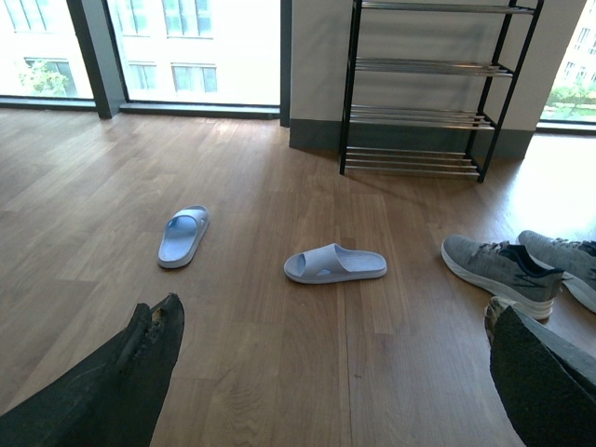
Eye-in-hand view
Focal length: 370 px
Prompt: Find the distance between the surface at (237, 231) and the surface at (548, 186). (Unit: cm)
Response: 102.7 cm

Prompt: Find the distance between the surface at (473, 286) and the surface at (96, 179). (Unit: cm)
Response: 120.0 cm

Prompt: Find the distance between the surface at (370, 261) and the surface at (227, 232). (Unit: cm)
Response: 38.2 cm

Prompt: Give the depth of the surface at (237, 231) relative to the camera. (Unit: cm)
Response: 99.1 cm

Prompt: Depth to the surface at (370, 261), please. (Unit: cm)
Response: 84.9 cm

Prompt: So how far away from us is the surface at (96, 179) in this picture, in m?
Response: 1.260 m

